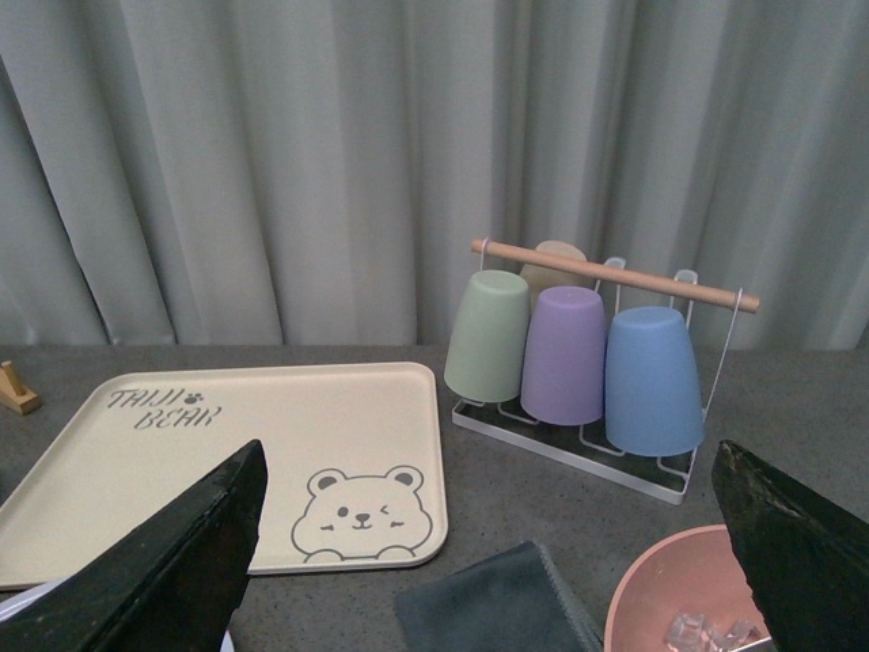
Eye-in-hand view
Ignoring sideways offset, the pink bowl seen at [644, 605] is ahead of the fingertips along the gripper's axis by 0.12 meters.
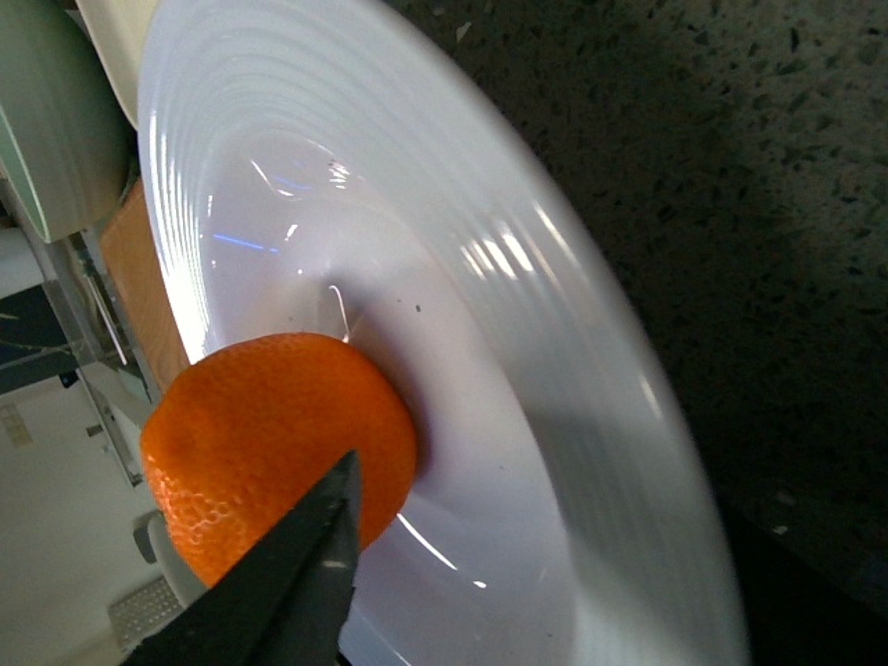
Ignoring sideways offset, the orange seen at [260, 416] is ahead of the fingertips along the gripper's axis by 0.03 meters.
